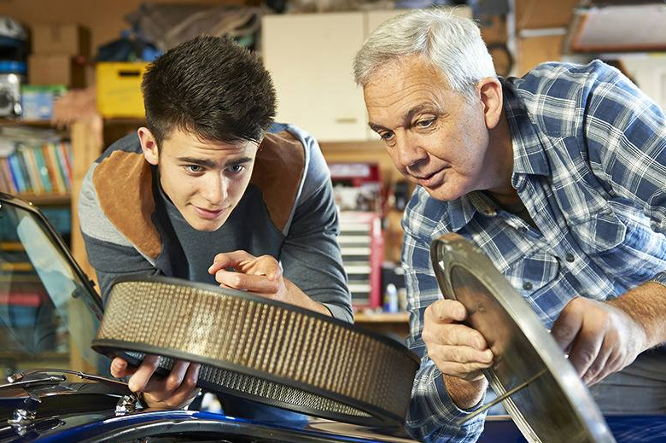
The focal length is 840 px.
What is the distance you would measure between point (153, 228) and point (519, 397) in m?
1.10

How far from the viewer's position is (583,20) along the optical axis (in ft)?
15.1

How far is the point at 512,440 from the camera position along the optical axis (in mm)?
1257

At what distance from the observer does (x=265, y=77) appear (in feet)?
5.97

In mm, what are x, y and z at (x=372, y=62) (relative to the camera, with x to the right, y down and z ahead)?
(81, -320, 1699)

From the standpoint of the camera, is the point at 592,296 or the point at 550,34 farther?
the point at 550,34

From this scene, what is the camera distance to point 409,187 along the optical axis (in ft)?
17.5

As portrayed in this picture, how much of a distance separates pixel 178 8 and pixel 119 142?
3.69 m

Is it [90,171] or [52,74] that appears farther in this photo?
[52,74]

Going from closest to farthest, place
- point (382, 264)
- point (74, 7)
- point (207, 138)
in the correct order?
point (207, 138)
point (382, 264)
point (74, 7)

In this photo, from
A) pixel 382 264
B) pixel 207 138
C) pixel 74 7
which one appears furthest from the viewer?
pixel 74 7

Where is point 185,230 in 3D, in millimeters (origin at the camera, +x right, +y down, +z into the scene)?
(-349, 21, 2027)

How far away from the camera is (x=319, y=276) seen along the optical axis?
2.05 meters

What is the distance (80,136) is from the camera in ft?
17.8

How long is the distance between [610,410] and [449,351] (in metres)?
1.28

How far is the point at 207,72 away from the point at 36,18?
5049mm

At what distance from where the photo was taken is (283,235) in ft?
6.83

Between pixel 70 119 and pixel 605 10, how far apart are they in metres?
3.40

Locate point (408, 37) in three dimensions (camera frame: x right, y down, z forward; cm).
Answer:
(15, -37, 168)

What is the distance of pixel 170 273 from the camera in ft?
6.57

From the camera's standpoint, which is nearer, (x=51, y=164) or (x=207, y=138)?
(x=207, y=138)

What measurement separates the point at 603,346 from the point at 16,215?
1.31 meters

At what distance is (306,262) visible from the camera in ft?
6.80
